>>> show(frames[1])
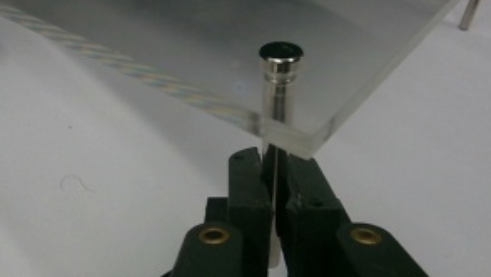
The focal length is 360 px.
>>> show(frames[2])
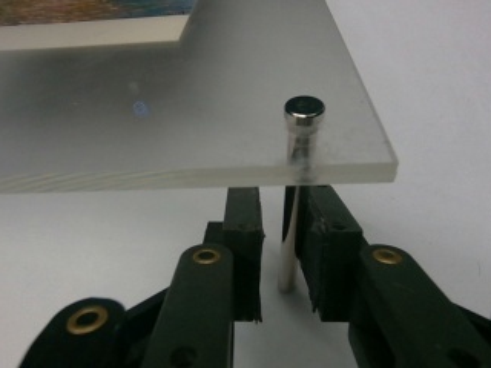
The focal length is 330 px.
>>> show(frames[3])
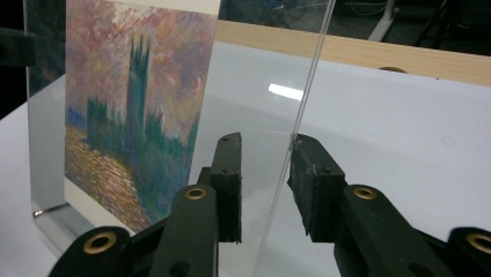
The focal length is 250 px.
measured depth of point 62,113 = 0.192 meters
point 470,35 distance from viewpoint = 0.945 meters
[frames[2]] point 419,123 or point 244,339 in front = Point 244,339
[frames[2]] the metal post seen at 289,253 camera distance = 0.089 meters
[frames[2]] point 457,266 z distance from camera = 0.113 meters
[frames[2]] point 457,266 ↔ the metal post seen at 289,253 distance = 0.067 meters
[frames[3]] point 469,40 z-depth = 0.991 meters
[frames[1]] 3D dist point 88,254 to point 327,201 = 0.107 meters
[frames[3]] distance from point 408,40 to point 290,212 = 1.290 meters
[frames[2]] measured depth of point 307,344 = 0.103 meters
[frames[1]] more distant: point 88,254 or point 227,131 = Point 227,131
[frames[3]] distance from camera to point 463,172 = 0.241 meters
